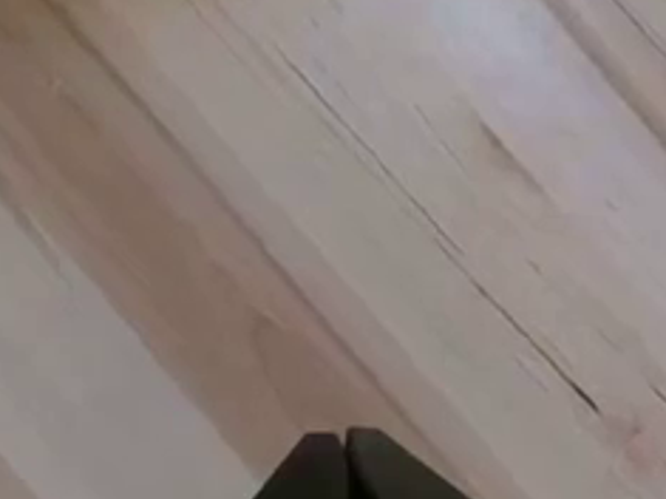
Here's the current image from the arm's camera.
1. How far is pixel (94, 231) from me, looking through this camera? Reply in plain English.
20.5 cm.
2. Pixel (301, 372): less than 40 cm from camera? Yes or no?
yes
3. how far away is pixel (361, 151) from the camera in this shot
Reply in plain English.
It's about 20.1 cm away.
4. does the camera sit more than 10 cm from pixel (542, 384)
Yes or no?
yes
